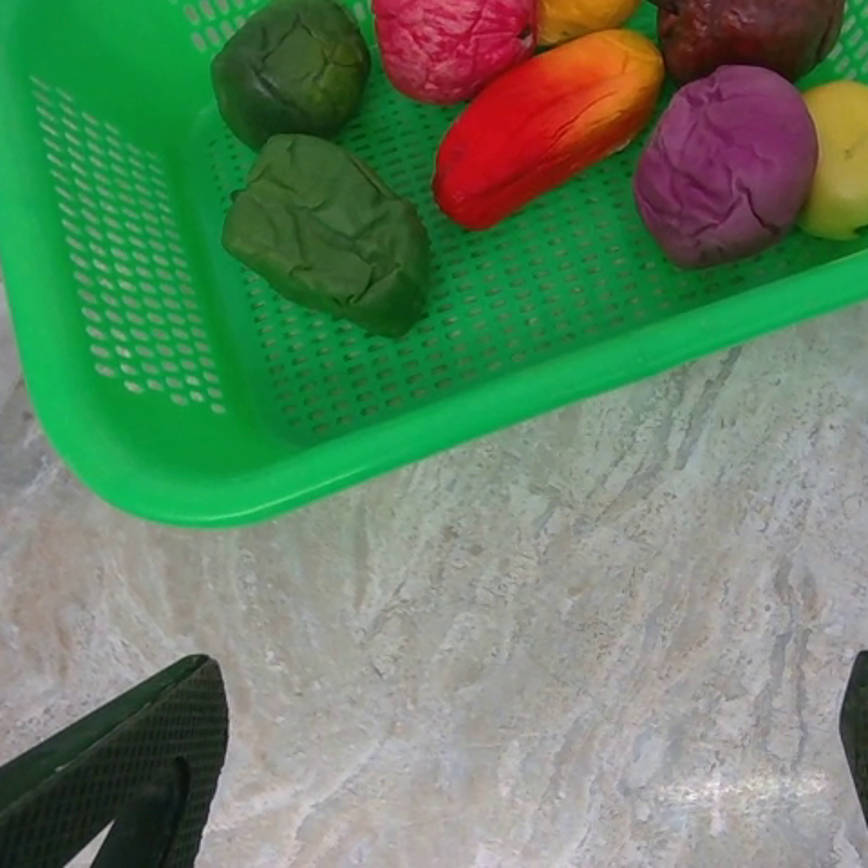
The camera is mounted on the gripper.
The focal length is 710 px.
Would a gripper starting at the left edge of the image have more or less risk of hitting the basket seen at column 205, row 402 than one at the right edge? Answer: more
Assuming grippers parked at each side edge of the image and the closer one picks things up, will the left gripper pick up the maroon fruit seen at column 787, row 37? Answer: no
